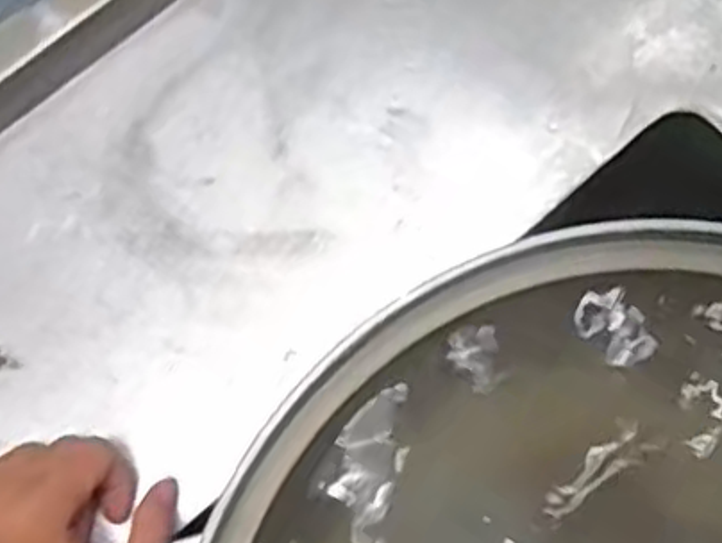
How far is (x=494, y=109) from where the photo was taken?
56.7cm

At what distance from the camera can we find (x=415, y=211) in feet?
1.837

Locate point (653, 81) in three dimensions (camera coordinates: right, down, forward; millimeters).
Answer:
(162, -106, 568)

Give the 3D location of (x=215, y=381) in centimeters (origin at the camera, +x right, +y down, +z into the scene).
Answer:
(-7.5, 5.7, 54.3)

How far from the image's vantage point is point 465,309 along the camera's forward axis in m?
0.522

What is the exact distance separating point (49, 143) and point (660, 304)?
1.103 ft

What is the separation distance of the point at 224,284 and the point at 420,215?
11.1 centimetres

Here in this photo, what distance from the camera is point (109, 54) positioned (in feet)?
1.872

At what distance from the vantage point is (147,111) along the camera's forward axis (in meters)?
0.570

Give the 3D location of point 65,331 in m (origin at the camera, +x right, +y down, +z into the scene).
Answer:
(-0.152, 0.030, 0.544)

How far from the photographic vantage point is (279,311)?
21.66 inches

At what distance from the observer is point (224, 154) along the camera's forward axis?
22.25 inches

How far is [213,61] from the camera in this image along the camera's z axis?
22.62 inches

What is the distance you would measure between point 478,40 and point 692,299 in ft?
0.601

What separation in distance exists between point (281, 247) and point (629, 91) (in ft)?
0.687

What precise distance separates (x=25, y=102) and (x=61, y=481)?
8.16 inches

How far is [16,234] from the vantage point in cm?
55.0

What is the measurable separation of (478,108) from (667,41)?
0.114 metres
